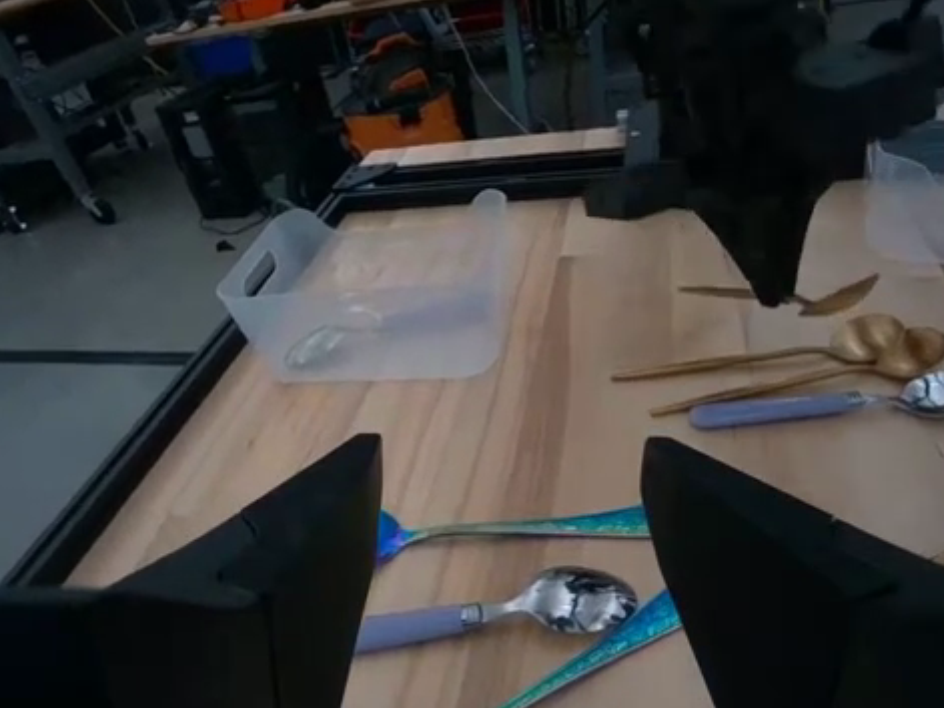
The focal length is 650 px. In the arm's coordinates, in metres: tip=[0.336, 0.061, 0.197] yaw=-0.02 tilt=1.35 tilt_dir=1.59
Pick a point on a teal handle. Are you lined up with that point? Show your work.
Teal handle: pixel (654, 620)
Where the gripper would land if lowered straight down: below the image
Gap right in the image ≈ 0.042 m
Gap up in the image ≈ 0.101 m
Image right, in the arm's axes = (cos(yaw), sin(yaw)) = (cos(-0.02), sin(-0.02)) = (1.000, -0.020)
Image up, in the arm's axes = (-sin(yaw), cos(yaw)) = (0.020, 1.000)
Move = gap right × image right + gap up × image up = 0.042 × (1.000, -0.020) + 0.101 × (0.020, 1.000) = (0.044, 0.100) m
Target = tip + move = (0.336, 0.061) + (0.044, 0.100) = (0.380, 0.161) m
Distance to move = √(0.044² + 0.100²) = 0.109 m
Lined up (within 0.02 m)? 0.109 ≥ 0.02, so no
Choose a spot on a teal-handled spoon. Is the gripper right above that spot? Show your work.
Teal-handled spoon: pixel (610, 524)
Where the gripper would land if lowered straight down: below the image
Gap right in the image ≈ 0.032 m
Gap up in the image ≈ 0.155 m
Image right, in the arm's axes = (cos(yaw), sin(yaw)) = (cos(-0.02), sin(-0.02)) = (1.000, -0.020)
Image up, in the arm's axes = (-sin(yaw), cos(yaw)) = (0.020, 1.000)
Move = gap right × image right + gap up × image up = 0.032 × (1.000, -0.020) + 0.155 × (0.020, 1.000) = (0.035, 0.154) m
Target = tip + move = (0.336, 0.061) + (0.035, 0.154) = (0.371, 0.215) m
Distance to move = √(0.035² + 0.154²) = 0.158 m
Lined up (within 0.02 m)? 0.158 ≥ 0.02, so no
